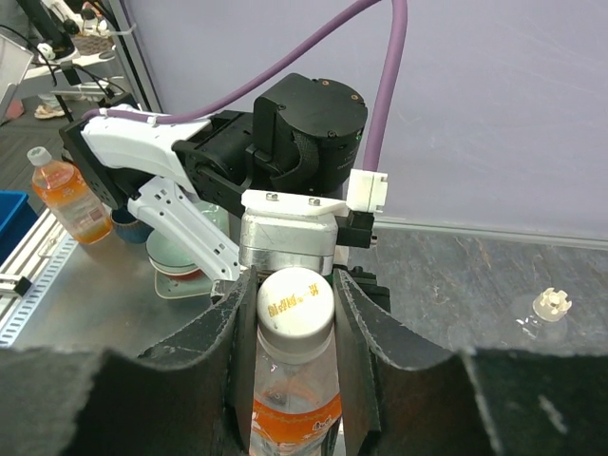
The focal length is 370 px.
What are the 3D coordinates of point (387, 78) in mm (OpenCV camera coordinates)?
(38, -68, 166)

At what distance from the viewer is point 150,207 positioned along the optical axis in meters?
0.467

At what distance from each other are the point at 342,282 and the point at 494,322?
1.919 feet

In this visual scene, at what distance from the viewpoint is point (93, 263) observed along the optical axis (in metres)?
0.718

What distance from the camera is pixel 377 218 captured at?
78.1 cm

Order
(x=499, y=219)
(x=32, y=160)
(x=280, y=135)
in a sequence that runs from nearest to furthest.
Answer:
(x=280, y=135) < (x=32, y=160) < (x=499, y=219)

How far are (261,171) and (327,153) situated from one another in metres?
0.065

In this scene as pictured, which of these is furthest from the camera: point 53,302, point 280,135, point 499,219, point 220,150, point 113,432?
point 499,219

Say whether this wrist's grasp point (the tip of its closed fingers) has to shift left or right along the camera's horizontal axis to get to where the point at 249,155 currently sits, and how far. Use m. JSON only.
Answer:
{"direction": "left", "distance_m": 0.037}

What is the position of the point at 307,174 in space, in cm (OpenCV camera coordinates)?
(0.3, -3.6, 24.3)

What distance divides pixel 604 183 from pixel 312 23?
0.597 metres

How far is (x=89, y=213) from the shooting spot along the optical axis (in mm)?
697

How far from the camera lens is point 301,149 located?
230 millimetres

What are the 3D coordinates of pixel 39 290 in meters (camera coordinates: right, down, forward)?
(-0.489, 0.114, 0.683)

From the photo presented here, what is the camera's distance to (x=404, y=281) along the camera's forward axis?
0.669 metres

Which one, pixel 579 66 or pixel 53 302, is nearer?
pixel 579 66

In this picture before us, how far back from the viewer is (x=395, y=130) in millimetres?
654

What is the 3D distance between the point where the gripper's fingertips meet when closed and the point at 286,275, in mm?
17

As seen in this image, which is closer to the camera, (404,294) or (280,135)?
(280,135)

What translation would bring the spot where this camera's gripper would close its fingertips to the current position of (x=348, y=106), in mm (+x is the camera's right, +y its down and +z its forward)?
(30, -97, 82)

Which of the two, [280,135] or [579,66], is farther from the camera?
[579,66]

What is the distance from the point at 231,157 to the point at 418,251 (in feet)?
1.677

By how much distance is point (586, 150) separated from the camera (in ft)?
2.059

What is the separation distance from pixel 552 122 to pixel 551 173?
0.379ft

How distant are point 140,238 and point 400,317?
20.23 inches

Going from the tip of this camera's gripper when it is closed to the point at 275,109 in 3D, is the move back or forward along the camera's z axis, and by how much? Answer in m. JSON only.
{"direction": "forward", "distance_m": 0.080}

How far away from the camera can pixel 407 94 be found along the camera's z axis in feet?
1.965
